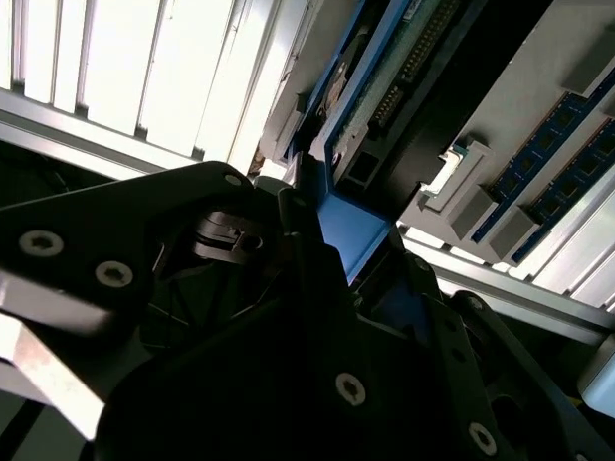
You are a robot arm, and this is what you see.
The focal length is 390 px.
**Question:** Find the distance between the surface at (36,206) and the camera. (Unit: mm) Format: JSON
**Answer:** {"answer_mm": 72}

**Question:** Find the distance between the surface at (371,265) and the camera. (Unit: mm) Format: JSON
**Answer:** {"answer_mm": 131}

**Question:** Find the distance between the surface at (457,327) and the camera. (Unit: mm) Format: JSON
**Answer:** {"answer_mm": 95}

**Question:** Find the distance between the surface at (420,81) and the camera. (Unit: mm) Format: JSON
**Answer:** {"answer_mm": 102}

